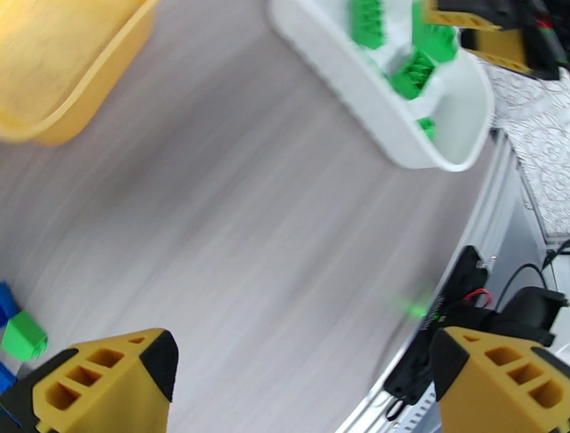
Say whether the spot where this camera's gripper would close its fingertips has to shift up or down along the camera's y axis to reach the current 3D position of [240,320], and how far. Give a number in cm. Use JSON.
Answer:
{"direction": "down", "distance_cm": 3.4}

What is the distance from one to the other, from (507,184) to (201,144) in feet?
1.417

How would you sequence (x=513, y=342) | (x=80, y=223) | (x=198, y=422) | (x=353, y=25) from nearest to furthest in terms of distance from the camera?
(x=513, y=342) < (x=80, y=223) < (x=198, y=422) < (x=353, y=25)

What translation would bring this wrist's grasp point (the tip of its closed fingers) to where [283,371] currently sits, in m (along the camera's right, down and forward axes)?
(-0.011, 0.084, 0.131)

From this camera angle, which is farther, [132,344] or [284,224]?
[284,224]

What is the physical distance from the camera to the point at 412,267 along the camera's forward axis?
28.1 centimetres

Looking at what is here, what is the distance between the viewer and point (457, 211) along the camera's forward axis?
317mm

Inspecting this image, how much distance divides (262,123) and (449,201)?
0.227 m

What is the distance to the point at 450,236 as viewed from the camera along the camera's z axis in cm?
30.8

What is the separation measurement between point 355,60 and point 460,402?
8.21 inches

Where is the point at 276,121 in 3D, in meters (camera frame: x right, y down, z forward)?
(-0.013, -0.070, 0.230)

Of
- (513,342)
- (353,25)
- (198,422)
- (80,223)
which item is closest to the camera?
(513,342)

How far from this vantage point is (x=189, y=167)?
0.659ft

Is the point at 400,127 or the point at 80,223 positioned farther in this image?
the point at 400,127

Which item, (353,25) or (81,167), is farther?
(353,25)

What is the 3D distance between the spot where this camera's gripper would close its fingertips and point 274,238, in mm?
138

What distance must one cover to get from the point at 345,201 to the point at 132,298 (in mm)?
185

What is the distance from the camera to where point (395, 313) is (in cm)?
26.9

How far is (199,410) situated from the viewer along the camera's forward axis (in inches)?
7.46

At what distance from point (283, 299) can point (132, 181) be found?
0.466ft

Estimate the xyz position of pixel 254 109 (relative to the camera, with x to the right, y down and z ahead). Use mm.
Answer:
(-31, -78, 222)

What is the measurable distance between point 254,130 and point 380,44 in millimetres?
159

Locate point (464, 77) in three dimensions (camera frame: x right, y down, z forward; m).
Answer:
(0.191, -0.150, 0.268)

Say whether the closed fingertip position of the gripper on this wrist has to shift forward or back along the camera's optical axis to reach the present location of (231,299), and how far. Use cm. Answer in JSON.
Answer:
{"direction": "forward", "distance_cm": 11.8}

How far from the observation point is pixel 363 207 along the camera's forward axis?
10.18 inches

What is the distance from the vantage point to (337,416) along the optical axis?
0.785ft

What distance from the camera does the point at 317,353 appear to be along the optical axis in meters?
0.234
